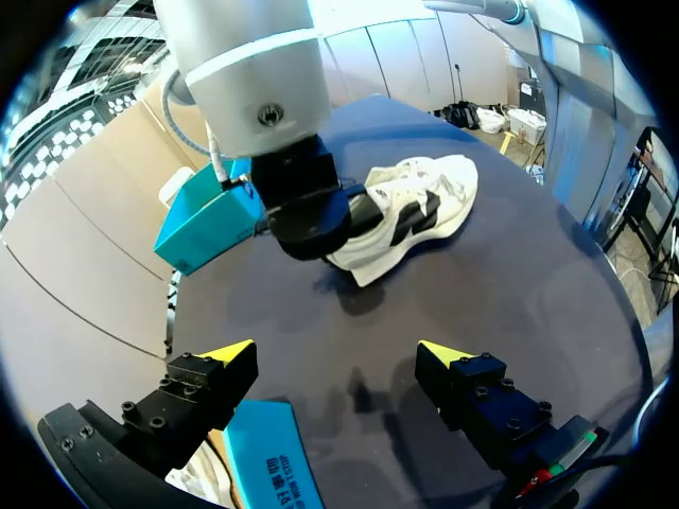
What's the distance from my viewpoint to the spot at pixel (468, 141)?
18.9 inches
How far back from the lens is the spot at pixel (430, 124)?
22.9 inches
Tell me how far into the scene the spot at pixel (333, 228) sits, measured from the camera.
6.5 inches
